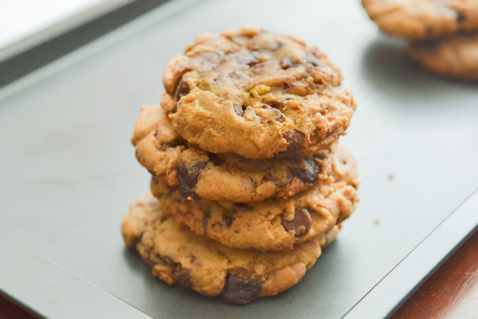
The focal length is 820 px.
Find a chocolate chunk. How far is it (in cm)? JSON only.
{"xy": [240, 290], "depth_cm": 31.5}
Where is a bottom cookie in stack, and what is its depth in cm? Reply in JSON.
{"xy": [215, 256], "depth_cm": 32.0}
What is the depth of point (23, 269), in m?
0.309
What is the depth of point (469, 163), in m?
0.388
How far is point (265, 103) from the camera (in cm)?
30.3
